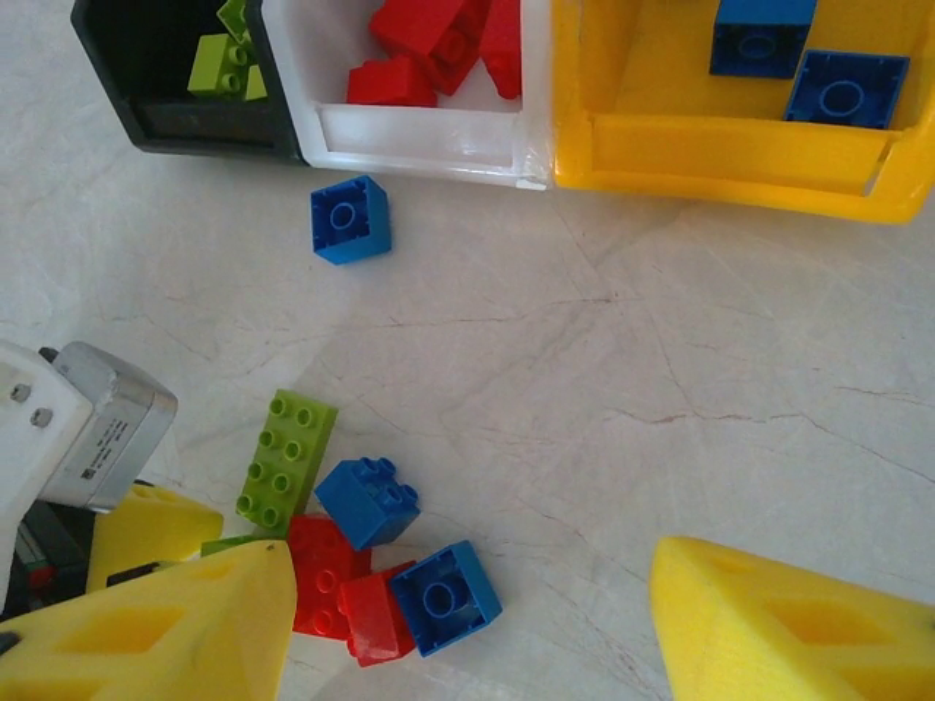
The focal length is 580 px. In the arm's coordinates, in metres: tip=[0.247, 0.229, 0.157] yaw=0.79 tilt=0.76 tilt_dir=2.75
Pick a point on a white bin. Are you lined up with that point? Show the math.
White bin: pixel (424, 139)
Where the gripper would land if lowered straight down: (592, 520)
Gap right in the picture ≈ -0.054 m
Gap up in the picture ≈ 0.154 m
Picture right, in the arm's axes = (cos(yaw), sin(yaw)) = (cos(0.79), sin(0.79)) = (0.704, 0.710)
Picture up, in the arm's axes = (-sin(yaw), cos(yaw)) = (-0.710, 0.704)
Move = gap right * picture right + gap up * picture up = -0.054 * (0.704, 0.710) + 0.154 * (-0.710, 0.704) = (-0.147, 0.070) m
Target = tip + move = (0.247, 0.229) + (-0.147, 0.070) = (0.100, 0.299) m
Length of the move = sqrt((-0.147)^2 + 0.070^2) = 0.163 m
Lined up (within 0.02 m)? 0.163 >= 0.02, so no
